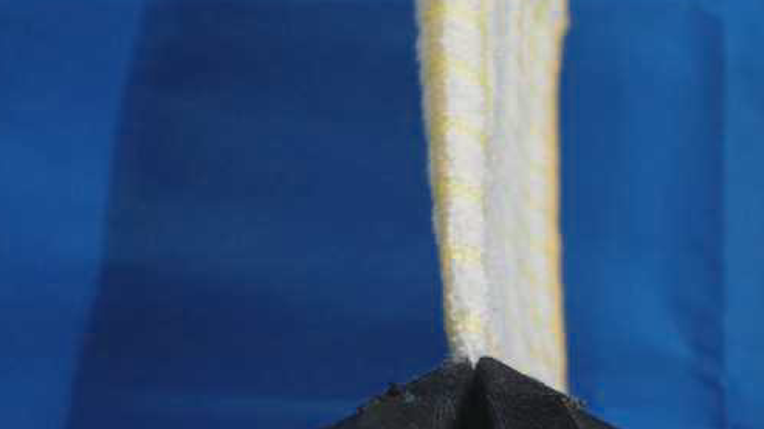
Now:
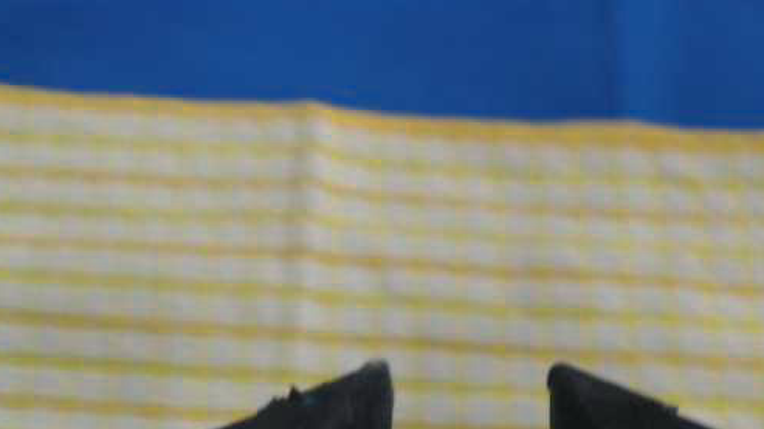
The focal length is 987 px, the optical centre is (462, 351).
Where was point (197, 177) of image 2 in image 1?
out of view
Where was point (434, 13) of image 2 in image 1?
out of view
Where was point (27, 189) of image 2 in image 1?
out of view
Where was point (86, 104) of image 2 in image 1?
out of view
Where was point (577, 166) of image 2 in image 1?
out of view
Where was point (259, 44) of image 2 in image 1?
out of view
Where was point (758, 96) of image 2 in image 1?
out of view
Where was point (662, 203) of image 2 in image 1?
out of view
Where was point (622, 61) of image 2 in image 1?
out of view
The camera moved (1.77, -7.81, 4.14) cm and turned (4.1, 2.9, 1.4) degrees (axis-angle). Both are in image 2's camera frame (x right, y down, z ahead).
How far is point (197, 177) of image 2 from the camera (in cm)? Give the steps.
Same point in image 1: out of view, so can't triangulate
Estimated depth ≈ 32.6 cm
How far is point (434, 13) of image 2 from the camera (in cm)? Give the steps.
Same point in image 1: out of view, so can't triangulate
Estimated depth ≈ 35.4 cm
